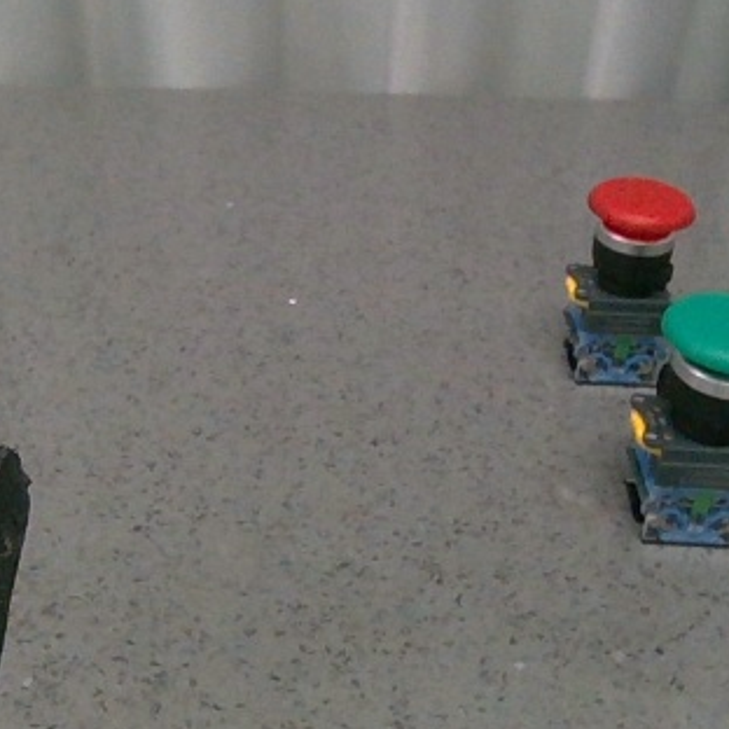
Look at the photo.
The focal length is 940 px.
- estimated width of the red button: 35 mm
